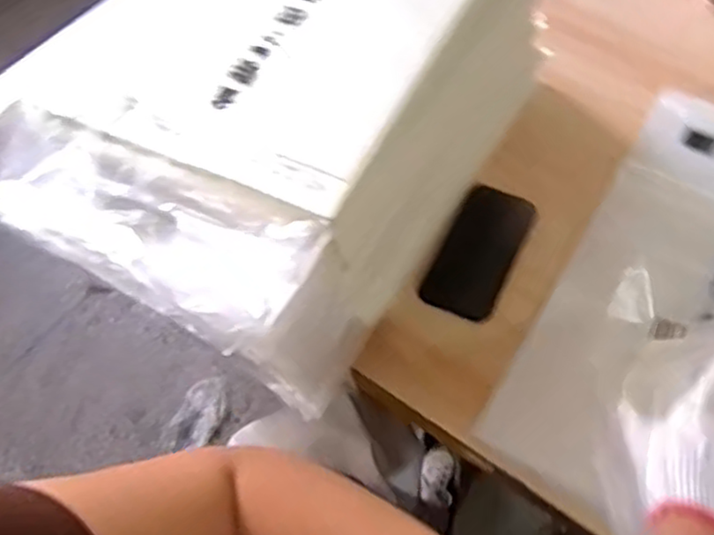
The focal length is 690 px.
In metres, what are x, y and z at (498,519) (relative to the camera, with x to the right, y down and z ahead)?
(0.234, 0.410, 1.112)

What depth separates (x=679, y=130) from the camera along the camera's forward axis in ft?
2.429

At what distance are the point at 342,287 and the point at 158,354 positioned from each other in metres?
1.188

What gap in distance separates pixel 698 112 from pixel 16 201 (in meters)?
0.683

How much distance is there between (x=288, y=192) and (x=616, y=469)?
30.7 centimetres

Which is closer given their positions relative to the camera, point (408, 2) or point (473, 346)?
point (408, 2)

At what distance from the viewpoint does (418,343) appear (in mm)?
681

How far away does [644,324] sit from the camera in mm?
621

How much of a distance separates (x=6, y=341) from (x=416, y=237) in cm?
142.7

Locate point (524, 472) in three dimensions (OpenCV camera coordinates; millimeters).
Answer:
(149, 181, 597)

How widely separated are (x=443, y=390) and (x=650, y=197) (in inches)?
12.13

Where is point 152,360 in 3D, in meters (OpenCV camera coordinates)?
(-0.439, 0.207, 1.663)

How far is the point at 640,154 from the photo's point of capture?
73.3 centimetres

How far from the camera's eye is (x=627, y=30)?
0.850 metres

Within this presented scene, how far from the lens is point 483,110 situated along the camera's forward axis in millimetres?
669

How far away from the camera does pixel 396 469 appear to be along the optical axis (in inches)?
29.28

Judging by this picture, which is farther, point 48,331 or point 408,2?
point 48,331

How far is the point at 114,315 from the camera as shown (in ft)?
5.734

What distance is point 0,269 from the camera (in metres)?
1.872

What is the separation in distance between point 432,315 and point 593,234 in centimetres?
19.3

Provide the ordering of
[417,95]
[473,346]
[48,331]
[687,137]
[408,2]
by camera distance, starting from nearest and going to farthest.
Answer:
[417,95]
[408,2]
[473,346]
[687,137]
[48,331]

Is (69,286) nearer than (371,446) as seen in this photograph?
No

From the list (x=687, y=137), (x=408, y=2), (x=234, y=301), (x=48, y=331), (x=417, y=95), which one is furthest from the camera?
(x=48, y=331)
